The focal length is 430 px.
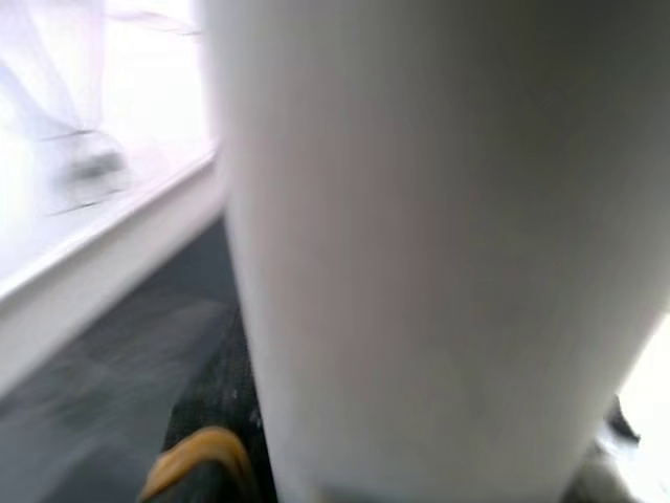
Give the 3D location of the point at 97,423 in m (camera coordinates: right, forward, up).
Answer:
(-0.114, 0.201, -0.084)

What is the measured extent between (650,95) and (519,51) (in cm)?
1.4

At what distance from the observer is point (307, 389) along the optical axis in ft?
0.21

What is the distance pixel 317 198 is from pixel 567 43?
0.03 metres

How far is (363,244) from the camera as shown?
51 millimetres

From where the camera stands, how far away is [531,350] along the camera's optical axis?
52 mm

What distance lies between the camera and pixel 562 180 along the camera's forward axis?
4.4cm

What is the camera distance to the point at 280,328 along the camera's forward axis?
0.06 metres

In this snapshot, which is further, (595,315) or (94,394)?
(94,394)

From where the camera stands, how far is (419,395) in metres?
0.06

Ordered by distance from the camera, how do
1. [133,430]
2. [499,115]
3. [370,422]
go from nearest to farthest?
[499,115], [370,422], [133,430]

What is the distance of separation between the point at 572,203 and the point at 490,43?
0.02 meters

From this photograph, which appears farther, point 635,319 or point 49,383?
point 49,383

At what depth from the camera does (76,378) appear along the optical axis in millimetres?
221

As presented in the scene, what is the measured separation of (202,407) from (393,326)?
0.04 meters

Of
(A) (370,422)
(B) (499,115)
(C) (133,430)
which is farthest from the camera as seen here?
(C) (133,430)

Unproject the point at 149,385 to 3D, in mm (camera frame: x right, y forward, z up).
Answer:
(-97, 219, -71)

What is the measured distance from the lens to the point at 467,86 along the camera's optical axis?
0.134ft

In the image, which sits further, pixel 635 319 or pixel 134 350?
pixel 134 350

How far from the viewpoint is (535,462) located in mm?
63

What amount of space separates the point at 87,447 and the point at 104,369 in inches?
1.74

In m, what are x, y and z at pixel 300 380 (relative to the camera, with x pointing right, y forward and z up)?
(-0.005, 0.063, -0.020)
